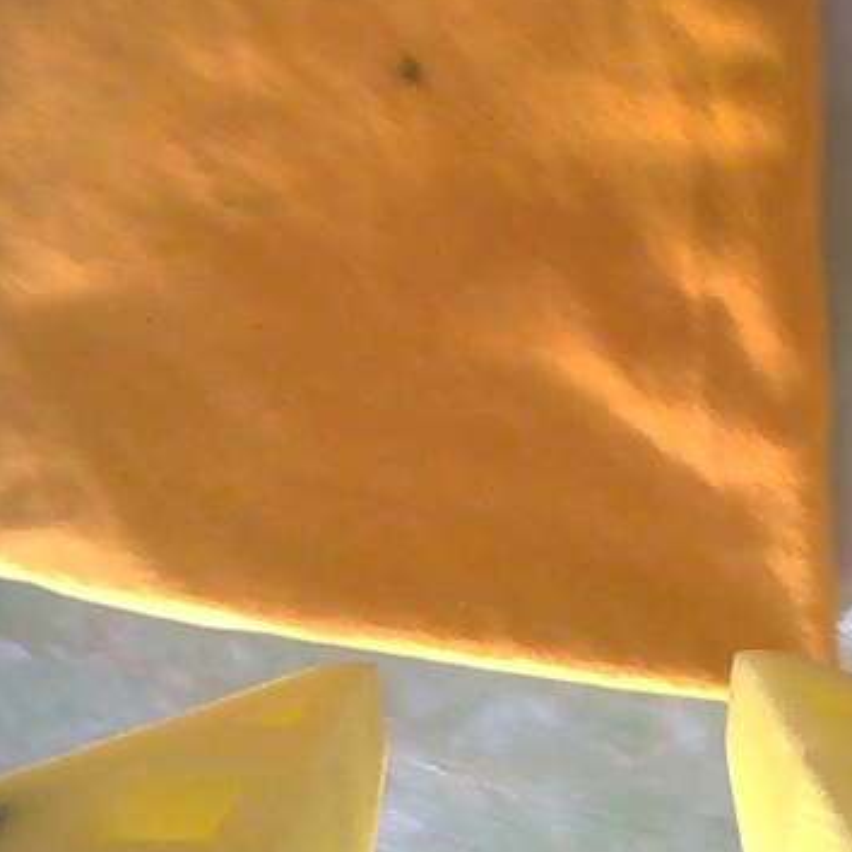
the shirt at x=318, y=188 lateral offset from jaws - 0.037m to the left
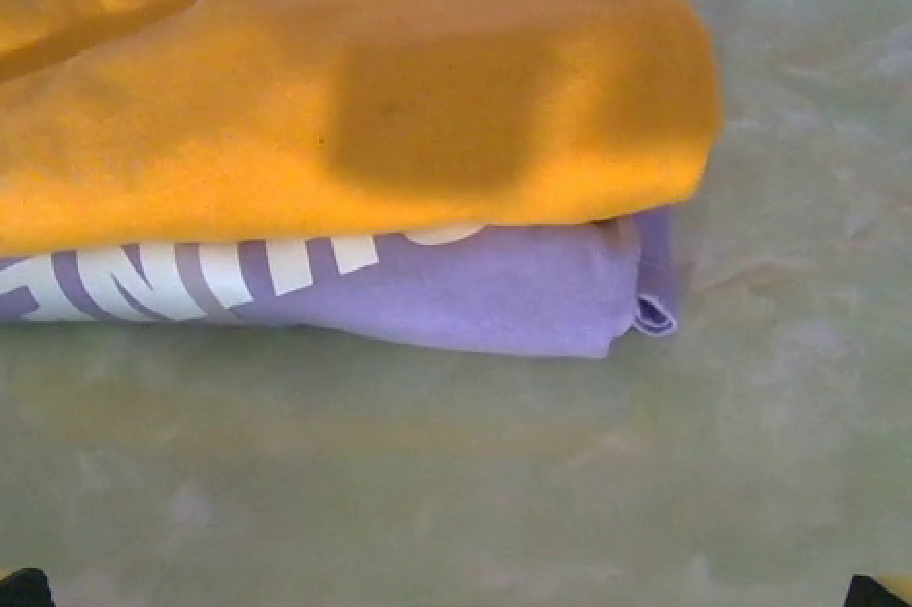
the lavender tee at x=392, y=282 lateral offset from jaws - 0.013m to the left
